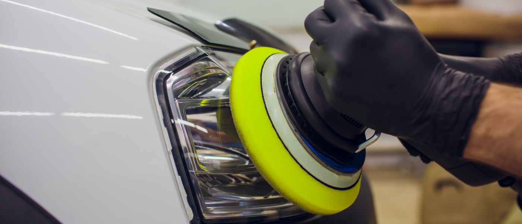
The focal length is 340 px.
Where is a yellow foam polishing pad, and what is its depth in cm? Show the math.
Location: (274, 145)
Edges: (235, 65), (324, 214)
Apparent size = √((324 − 235)² + (214 − 65)²) = 174 px
Physical size ≈ 16.3 cm
Depth = focal length × physical size ÷ apparent size = 340 × 16.3 ÷ 174 = 31.9 cm
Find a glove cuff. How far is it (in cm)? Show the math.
Location: (449, 109)
Edges: (434, 149), (462, 72)
Apparent size = √((462 − 434)² + (149 − 72)²) = 82 px
Physical size ≈ 6.7 cm
Depth = focal length × physical size ÷ apparent size = 340 × 6.7 ÷ 82 = 27.8 cm
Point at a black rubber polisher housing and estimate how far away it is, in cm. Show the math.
Location: (316, 111)
Edges: (280, 60), (351, 161)
Apparent size = √((351 − 280)² + (161 − 60)²) = 123 px
Physical size ≈ 12.3 cm
Depth = focal length × physical size ÷ apparent size = 340 × 12.3 ÷ 123 = 34.0 cm
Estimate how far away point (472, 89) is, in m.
0.276
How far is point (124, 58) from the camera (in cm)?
31.5
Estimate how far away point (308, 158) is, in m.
0.325
